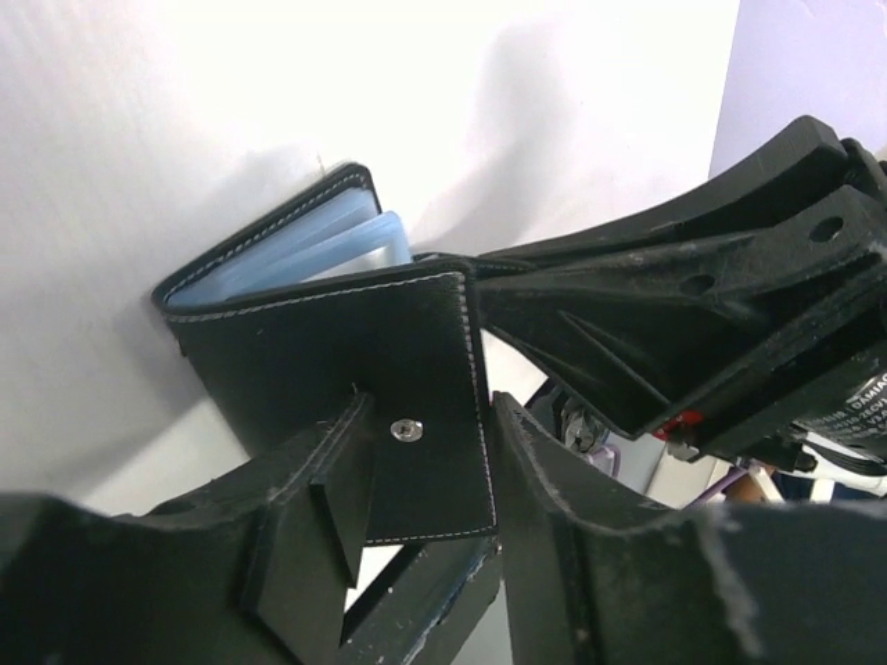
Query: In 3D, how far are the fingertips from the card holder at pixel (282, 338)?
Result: From the end effector fingertips to the card holder at pixel (282, 338) it is 4.1cm.
